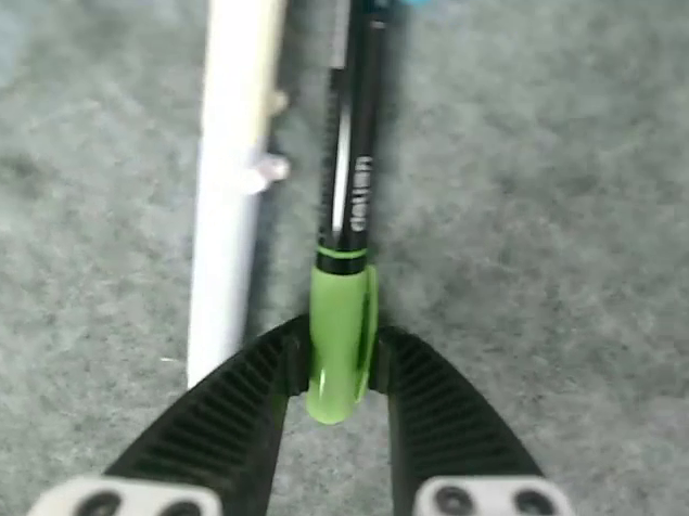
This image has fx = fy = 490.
Q: Of the surface at (511, 278) and the surface at (334, 462), which lies nearer to the camera?
A: surface at (511, 278)
Q: What distance separates the surface at (366, 436) from the surface at (48, 40) in inches?
A: 4.6
Q: Find the depth of the surface at (366, 436). Report lengths in inches.
A: 5.2
Q: What's the distance to the surface at (142, 203) from the camera position in inches?
A: 4.3
